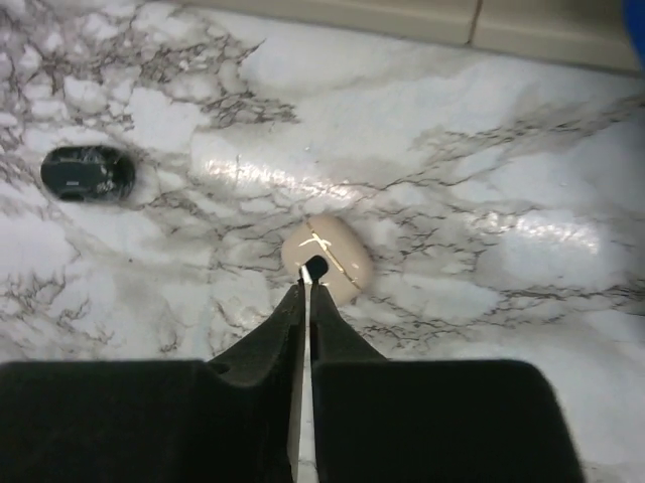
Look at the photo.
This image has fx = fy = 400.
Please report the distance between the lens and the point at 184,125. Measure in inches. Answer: approx. 10.6 in
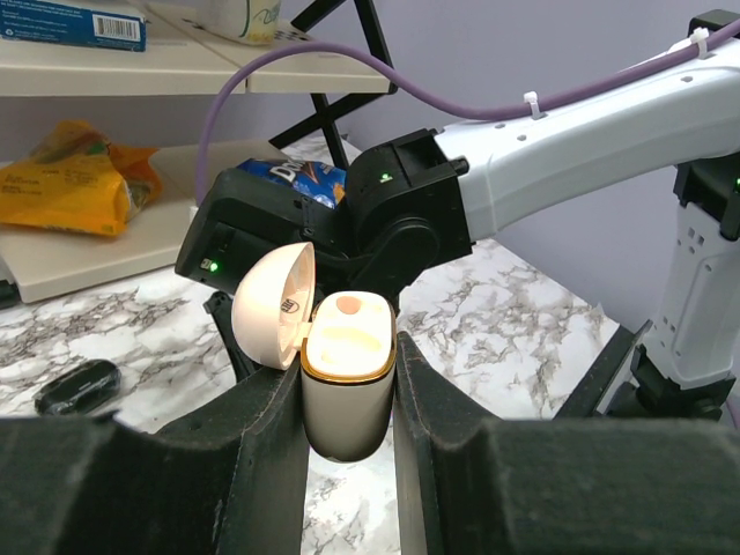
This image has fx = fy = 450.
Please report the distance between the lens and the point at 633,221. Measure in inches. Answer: approx. 29.1 in
